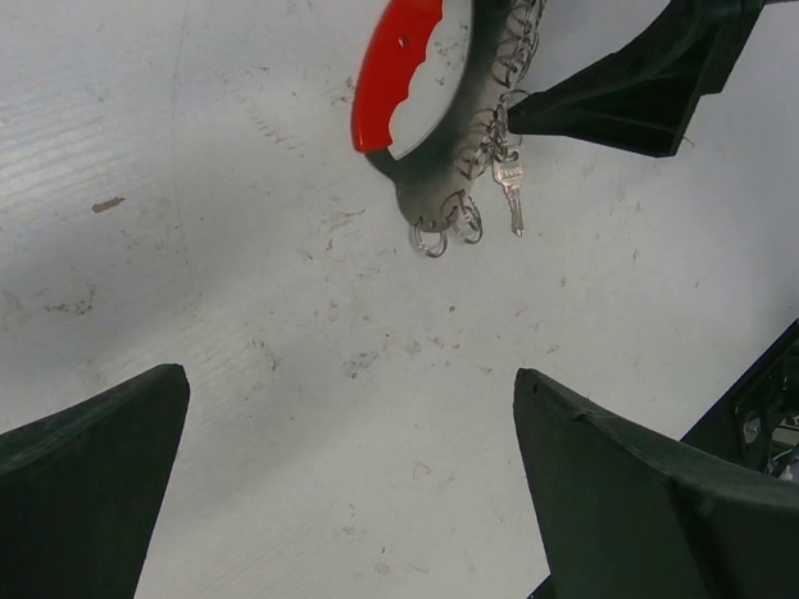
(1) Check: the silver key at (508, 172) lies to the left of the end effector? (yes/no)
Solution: No
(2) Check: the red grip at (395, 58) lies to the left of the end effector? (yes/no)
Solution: No
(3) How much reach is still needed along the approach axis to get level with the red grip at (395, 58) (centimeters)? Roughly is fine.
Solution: 19
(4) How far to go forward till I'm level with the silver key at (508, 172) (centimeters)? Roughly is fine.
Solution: 19
